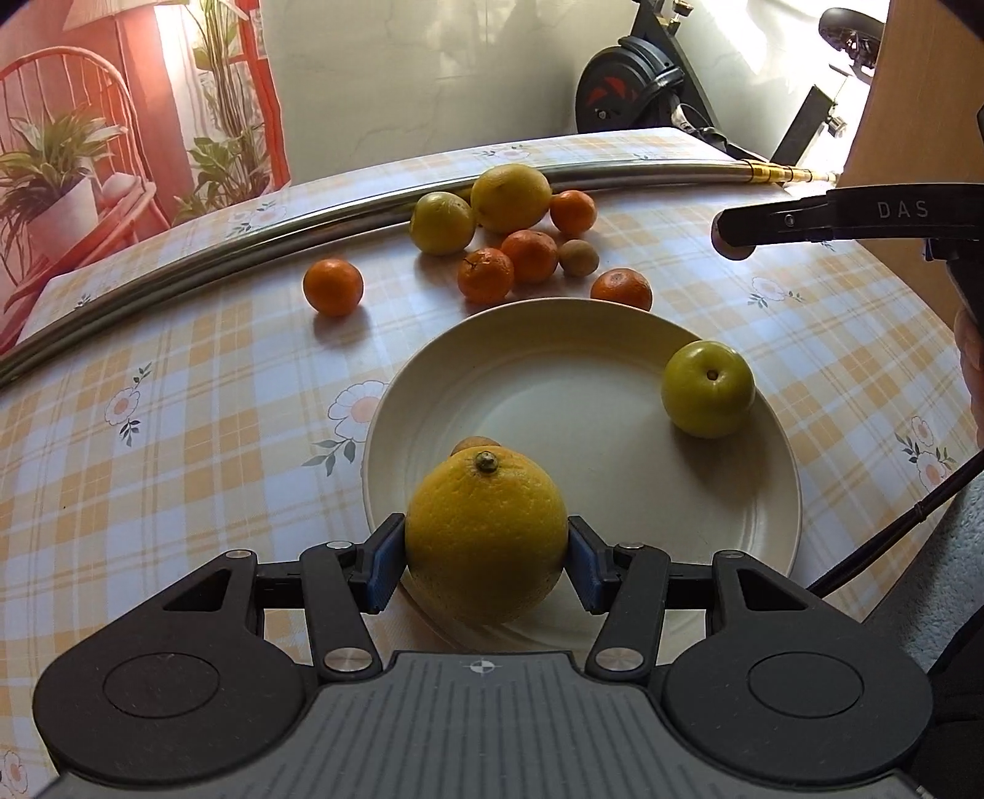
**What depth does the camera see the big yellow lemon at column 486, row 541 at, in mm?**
about 114 mm

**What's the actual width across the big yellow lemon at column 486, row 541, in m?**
about 0.046 m

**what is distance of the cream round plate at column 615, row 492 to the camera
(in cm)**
about 20.0 cm

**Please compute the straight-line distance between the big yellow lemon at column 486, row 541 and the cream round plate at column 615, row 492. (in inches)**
about 4.1 in

